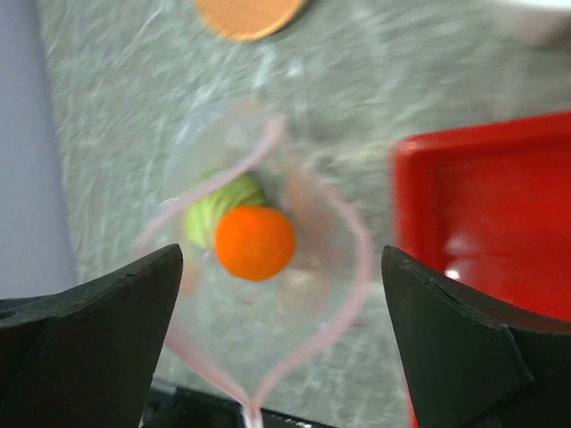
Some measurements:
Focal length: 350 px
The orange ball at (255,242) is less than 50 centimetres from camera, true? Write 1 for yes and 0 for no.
1
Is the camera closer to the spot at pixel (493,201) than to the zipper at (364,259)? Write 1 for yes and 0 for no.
1
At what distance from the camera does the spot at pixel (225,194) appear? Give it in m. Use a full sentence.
The spot at pixel (225,194) lies at roughly 0.374 metres from the camera.
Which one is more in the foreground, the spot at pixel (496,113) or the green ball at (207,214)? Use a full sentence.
For the spot at pixel (496,113) versus the green ball at (207,214), closer to the camera is the spot at pixel (496,113).
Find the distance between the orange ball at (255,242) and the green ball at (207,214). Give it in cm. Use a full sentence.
The orange ball at (255,242) and the green ball at (207,214) sit about 9.5 centimetres from each other.
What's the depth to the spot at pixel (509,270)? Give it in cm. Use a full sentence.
In this image, the depth of the spot at pixel (509,270) is roughly 30.3 centimetres.
